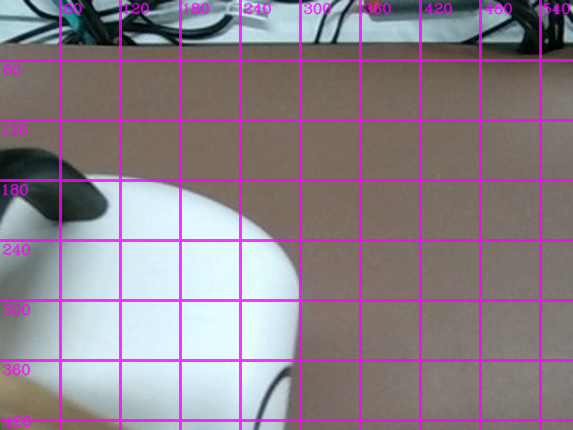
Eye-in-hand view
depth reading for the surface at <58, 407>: 0.102 meters.
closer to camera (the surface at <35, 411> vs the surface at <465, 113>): The surface at <35, 411>.
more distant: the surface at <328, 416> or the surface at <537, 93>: The surface at <537, 93>.
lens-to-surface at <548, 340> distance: 0.505 meters.
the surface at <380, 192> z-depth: 0.514 meters.
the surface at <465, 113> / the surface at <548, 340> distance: 0.188 meters.
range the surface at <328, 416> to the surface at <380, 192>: 0.171 meters.
